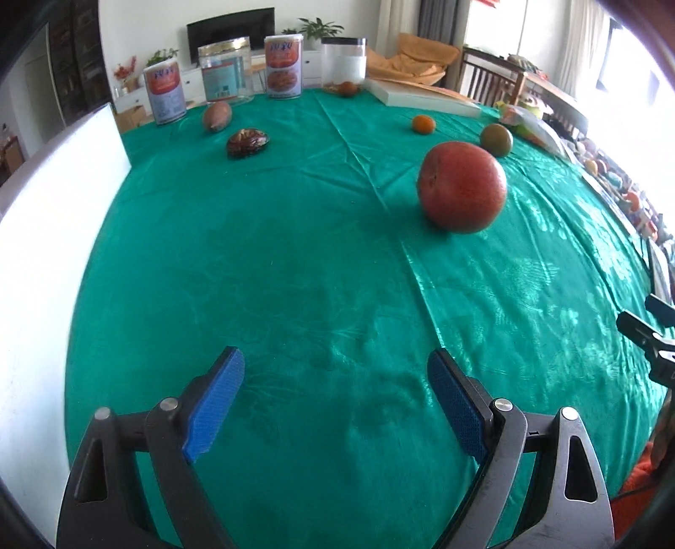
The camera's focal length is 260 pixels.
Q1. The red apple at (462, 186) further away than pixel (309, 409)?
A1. yes

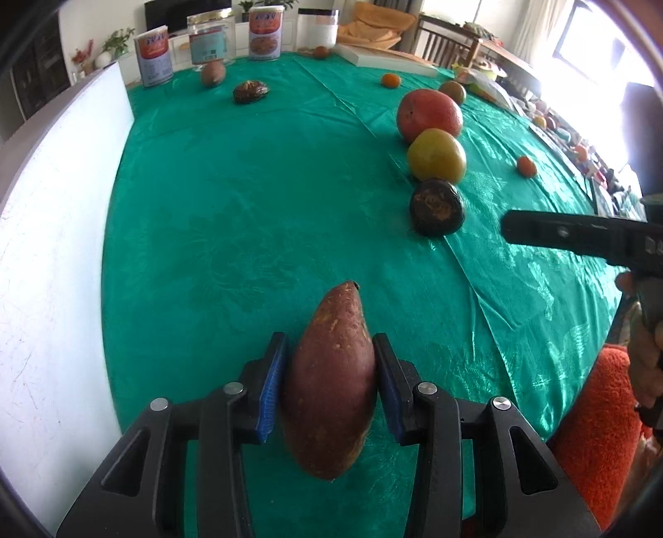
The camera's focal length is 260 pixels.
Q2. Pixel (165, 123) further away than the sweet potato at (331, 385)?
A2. yes

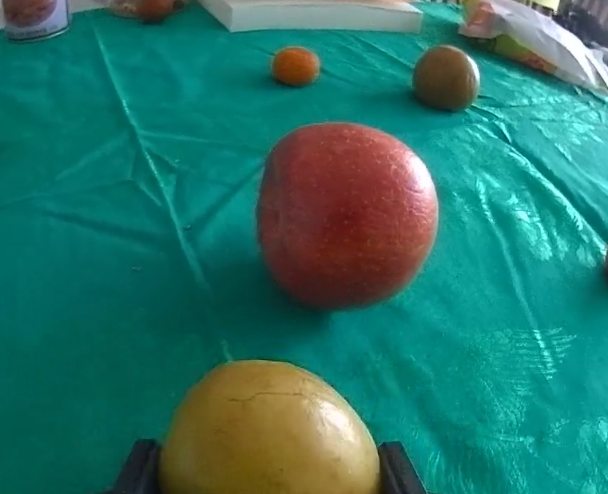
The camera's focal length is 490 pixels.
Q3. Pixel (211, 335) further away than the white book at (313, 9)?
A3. no

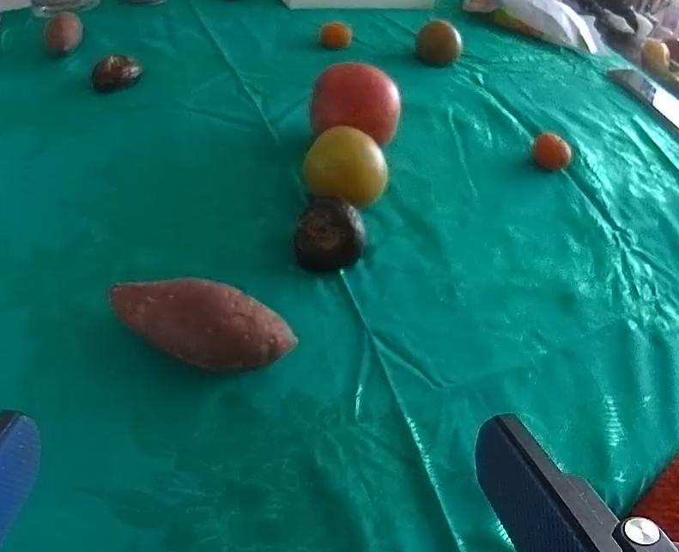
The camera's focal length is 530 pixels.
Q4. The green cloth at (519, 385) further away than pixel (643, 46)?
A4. no

